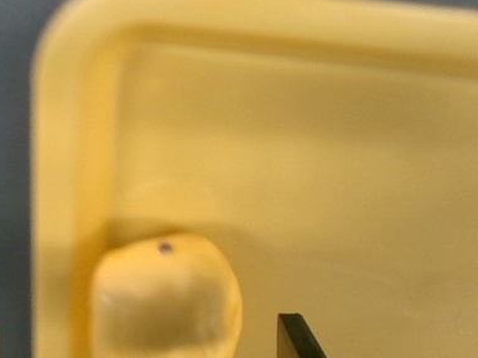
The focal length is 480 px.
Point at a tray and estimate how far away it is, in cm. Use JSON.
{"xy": [364, 172], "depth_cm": 19.6}
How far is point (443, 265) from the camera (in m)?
0.21
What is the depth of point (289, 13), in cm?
15.5
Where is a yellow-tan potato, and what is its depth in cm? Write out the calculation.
Pixel: (166, 340)
Edges: (91, 338), (238, 338)
Size in pixels = 238 - 91 = 147 px
Physical size ≈ 5.8 cm
Distance from the camera = focal length * physical size / size in pixels = 480 * 5.8 / 147 = 18.9 cm
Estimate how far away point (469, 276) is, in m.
0.21
